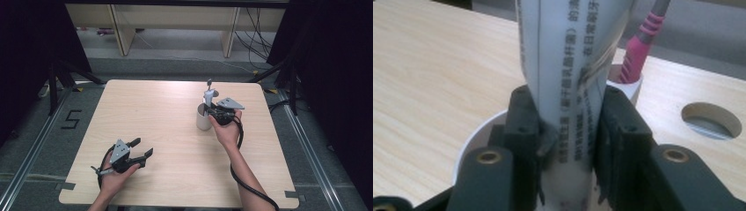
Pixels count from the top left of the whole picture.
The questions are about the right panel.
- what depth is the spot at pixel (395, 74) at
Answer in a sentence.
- The camera sees the spot at pixel (395, 74) at a depth of 325 mm.
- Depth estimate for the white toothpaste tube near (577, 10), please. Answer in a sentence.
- The photo places the white toothpaste tube near (577, 10) at a depth of 67 mm.
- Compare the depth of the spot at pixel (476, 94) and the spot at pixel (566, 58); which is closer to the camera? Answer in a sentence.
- In the depth comparison of the spot at pixel (476, 94) and the spot at pixel (566, 58), the closer one is the spot at pixel (566, 58).
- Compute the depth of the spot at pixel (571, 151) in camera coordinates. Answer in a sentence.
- The camera is separated from the spot at pixel (571, 151) by 87 mm.
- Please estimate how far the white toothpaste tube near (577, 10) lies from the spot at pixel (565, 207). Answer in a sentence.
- Going straight from the white toothpaste tube near (577, 10) to the spot at pixel (565, 207) covers 59 mm.
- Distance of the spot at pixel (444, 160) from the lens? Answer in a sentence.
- Relative to the camera, the spot at pixel (444, 160) sits at a depth of 238 mm.
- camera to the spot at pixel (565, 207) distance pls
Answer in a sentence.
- The spot at pixel (565, 207) appears at a camera distance of 95 mm.
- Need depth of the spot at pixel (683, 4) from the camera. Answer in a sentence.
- The depth at the spot at pixel (683, 4) is 2168 mm.
